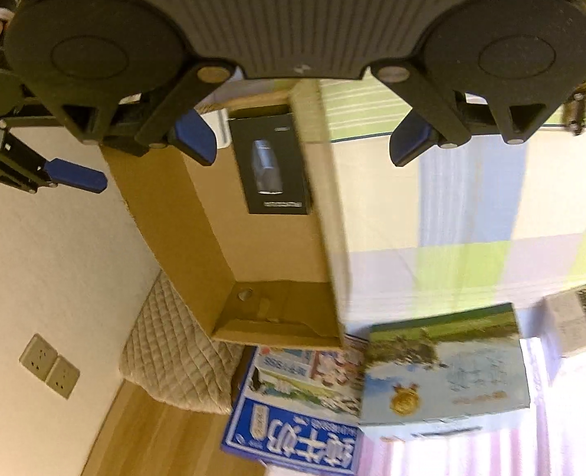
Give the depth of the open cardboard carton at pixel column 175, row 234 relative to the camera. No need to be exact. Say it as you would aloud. sixteen inches
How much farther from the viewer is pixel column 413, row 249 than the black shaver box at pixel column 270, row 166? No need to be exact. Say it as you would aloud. three inches
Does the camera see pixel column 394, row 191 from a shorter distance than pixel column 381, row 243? yep
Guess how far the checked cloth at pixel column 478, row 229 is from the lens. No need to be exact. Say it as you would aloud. fifteen inches
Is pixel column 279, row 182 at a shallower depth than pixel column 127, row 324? yep
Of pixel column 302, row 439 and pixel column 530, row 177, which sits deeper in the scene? pixel column 302, row 439
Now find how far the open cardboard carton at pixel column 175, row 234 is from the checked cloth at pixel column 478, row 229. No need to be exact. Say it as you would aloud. seventeen inches
